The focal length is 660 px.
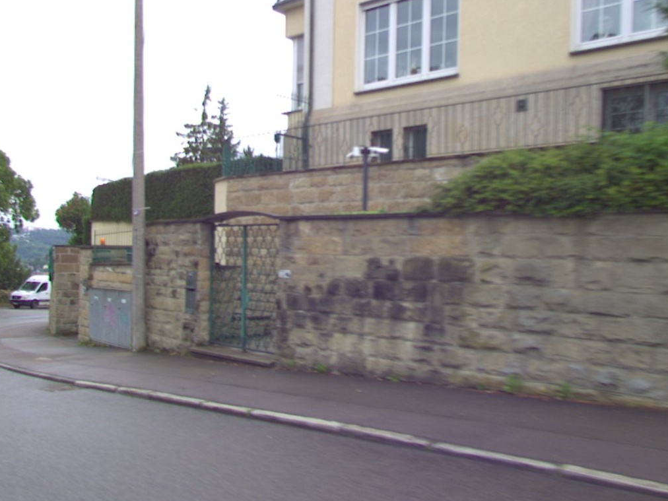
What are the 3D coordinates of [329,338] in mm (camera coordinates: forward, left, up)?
(9966, 67, -1307)

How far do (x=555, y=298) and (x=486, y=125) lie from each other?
656cm

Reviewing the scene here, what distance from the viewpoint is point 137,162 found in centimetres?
1332

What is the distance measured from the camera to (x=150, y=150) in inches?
526

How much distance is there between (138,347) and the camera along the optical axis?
43.7 feet

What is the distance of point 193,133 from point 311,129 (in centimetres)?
2894

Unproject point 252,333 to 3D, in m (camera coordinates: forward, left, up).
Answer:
(13.46, 1.67, -1.66)

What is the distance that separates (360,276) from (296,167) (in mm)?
9208

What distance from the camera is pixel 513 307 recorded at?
8.08 meters

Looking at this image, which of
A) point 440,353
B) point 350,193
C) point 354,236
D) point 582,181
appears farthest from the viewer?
point 350,193

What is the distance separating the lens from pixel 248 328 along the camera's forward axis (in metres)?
11.6

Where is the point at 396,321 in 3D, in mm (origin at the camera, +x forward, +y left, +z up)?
(9200, -875, -961)

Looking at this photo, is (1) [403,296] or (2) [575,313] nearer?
(2) [575,313]

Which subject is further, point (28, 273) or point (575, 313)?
point (28, 273)

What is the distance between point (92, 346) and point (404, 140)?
8.79 meters

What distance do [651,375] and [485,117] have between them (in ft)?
25.0

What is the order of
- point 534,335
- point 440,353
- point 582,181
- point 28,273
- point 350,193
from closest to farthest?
1. point 582,181
2. point 534,335
3. point 440,353
4. point 350,193
5. point 28,273

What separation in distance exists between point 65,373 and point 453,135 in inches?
348

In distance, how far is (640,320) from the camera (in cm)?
712

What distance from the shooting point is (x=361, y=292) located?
9627mm

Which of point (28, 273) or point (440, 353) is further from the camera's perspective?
point (28, 273)

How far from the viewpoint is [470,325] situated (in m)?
8.43

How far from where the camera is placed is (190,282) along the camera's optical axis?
41.0 feet
